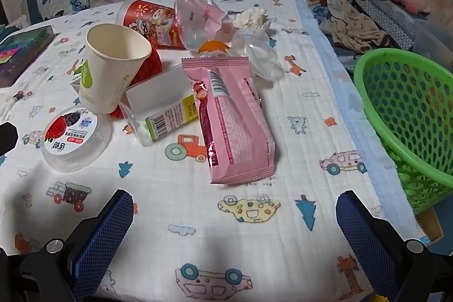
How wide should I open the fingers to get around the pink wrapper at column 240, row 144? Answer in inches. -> Probably around 2.3 in.
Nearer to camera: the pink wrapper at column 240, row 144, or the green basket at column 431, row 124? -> The closer one is the pink wrapper.
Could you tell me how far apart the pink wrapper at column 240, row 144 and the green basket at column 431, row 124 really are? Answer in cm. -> Somewhere around 41.6 cm.
